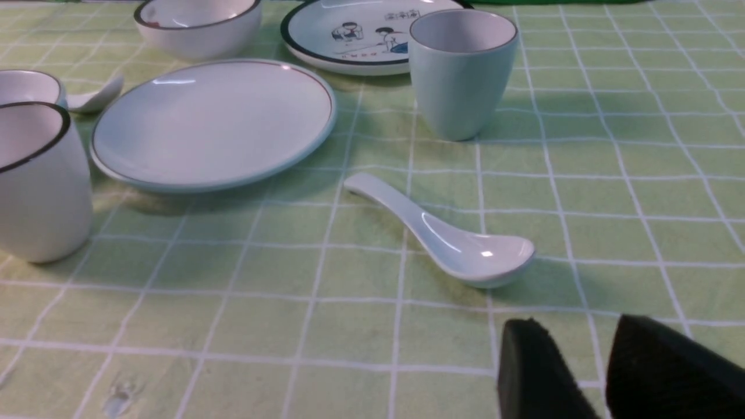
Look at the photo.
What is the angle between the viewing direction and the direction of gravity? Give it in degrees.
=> Around 49°.
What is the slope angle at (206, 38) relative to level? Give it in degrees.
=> Around 76°.
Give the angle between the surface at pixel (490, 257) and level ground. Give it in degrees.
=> Around 26°.
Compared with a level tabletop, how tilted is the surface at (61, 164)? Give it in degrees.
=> Around 83°.
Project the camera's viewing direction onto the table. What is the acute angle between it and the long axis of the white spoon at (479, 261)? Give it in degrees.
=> Around 45°.
